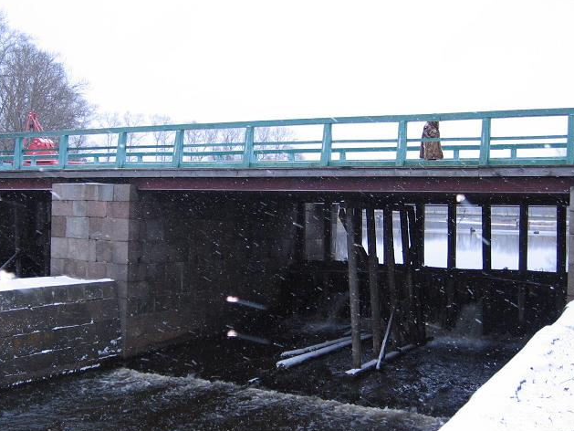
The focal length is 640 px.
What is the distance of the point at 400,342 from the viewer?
17265mm

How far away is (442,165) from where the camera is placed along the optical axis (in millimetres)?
12926

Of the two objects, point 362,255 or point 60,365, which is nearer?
point 60,365

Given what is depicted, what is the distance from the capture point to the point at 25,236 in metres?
24.7

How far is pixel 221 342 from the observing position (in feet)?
60.4

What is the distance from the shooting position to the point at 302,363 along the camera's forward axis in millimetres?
15778

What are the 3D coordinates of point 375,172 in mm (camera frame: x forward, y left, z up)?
(13513, -1837, 898)

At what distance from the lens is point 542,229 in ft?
243

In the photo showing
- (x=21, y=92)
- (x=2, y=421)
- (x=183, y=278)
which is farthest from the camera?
(x=21, y=92)

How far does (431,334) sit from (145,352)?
330 inches

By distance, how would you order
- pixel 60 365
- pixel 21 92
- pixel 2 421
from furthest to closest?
pixel 21 92 → pixel 60 365 → pixel 2 421

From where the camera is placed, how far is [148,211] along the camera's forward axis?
54.5ft

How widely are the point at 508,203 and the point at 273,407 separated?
935 centimetres

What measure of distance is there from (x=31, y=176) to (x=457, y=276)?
500 inches

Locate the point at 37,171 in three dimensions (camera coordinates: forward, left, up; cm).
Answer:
(1797, 702, 125)

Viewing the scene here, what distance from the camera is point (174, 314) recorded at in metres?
17.6

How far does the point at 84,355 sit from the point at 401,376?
7.37 metres

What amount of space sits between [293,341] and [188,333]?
3102 mm

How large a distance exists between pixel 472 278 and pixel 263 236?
693cm

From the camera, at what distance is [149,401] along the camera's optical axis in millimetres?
12591

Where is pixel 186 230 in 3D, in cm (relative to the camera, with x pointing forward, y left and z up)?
(1800, 282, -42)

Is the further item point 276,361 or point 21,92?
point 21,92

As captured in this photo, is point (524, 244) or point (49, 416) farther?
point (524, 244)
